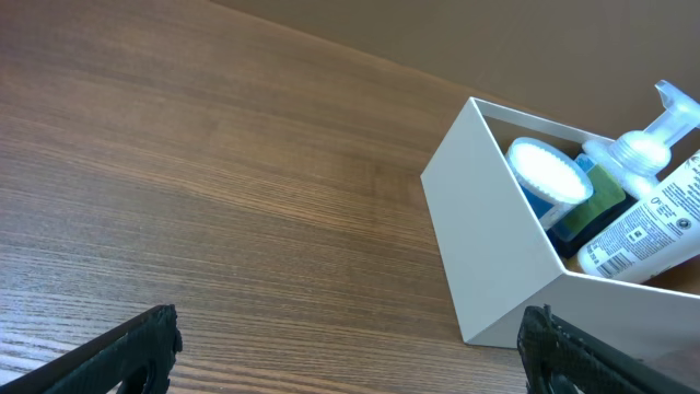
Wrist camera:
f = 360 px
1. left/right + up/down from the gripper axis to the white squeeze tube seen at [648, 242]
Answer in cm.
right: 23.6, then down: 8.2
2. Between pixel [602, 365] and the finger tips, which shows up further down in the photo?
pixel [602, 365]
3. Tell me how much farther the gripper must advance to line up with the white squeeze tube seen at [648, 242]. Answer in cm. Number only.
16.5
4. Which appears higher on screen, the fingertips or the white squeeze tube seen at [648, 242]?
the white squeeze tube seen at [648, 242]
